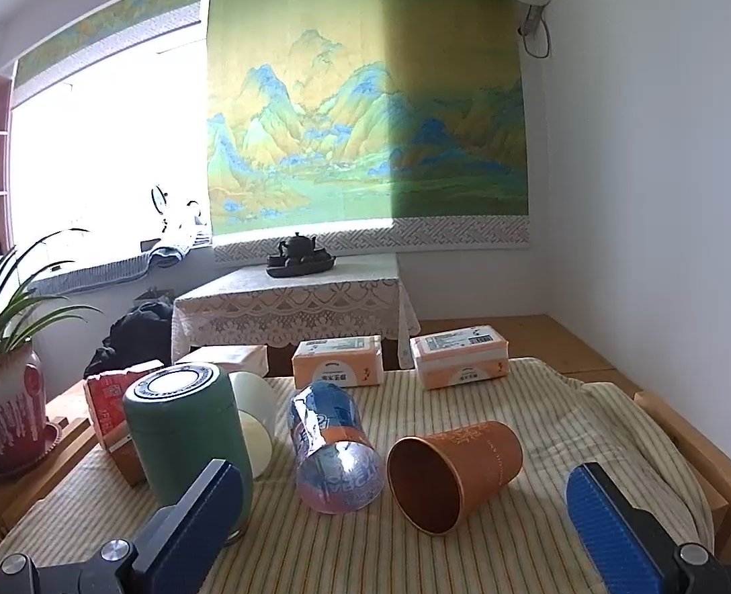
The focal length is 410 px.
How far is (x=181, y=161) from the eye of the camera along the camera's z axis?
2.401 metres

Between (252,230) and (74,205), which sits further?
(74,205)

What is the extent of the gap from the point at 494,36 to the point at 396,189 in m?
0.883

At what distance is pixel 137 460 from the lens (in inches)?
12.14

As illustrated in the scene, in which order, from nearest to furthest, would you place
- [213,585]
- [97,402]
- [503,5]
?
1. [213,585]
2. [97,402]
3. [503,5]

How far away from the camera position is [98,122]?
231.5 cm

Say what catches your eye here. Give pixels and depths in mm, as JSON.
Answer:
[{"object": "striped tablecloth", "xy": [401, 593], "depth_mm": 203}]

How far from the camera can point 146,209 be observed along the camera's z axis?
2483 millimetres

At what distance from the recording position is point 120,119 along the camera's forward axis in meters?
2.317

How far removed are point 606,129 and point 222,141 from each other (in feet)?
5.193

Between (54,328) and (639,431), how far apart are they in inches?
107.60

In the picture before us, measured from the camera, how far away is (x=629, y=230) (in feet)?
3.555

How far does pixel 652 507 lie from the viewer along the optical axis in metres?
0.225

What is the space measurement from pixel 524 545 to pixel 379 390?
0.291 m

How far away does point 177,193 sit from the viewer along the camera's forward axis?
2463 mm

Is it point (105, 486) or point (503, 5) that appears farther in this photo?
point (503, 5)

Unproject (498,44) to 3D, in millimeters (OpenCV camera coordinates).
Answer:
(570, -1185, 1583)

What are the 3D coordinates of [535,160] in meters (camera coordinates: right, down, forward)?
(0.751, -0.637, 1.703)
